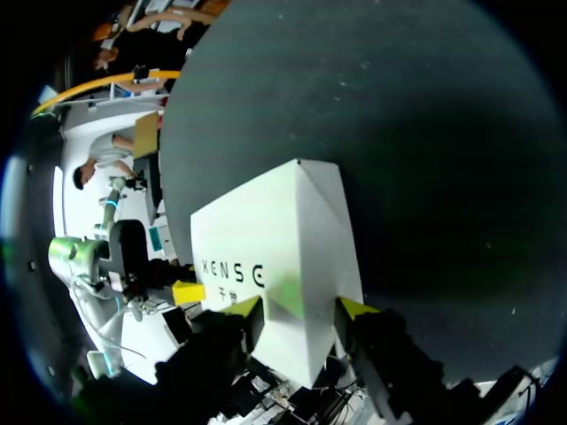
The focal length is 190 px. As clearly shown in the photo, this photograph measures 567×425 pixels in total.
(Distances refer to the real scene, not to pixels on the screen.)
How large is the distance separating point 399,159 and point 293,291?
9.8cm

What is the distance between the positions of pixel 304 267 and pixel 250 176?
0.136 m

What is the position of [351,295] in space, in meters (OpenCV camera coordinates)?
(0.036, 0.045, 0.113)

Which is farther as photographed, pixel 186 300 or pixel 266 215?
pixel 186 300

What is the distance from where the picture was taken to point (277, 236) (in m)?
0.101

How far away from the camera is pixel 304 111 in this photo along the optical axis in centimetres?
12.9

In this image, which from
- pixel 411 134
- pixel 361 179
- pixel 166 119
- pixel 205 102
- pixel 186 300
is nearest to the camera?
pixel 411 134

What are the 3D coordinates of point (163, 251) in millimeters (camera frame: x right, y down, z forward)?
(-1939, 362, 2193)

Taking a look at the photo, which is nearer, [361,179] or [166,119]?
[361,179]

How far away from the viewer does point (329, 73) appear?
0.343 ft

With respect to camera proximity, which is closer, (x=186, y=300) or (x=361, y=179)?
(x=361, y=179)

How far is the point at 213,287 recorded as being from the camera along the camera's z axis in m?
0.174

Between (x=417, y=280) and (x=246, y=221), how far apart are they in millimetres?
124

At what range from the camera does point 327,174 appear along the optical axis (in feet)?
0.350

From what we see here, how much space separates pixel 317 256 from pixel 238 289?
0.245ft

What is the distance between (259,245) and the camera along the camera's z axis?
112 mm

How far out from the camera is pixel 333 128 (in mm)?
118

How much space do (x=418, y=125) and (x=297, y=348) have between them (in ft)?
0.494

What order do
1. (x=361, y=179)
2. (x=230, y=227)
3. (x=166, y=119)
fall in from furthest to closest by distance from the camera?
(x=166, y=119), (x=230, y=227), (x=361, y=179)

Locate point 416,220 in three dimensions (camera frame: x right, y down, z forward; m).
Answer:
(0.074, -0.004, 0.097)

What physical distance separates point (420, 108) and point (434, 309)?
5.25 inches

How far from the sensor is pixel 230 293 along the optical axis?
0.145 meters

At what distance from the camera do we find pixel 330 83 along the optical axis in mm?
108
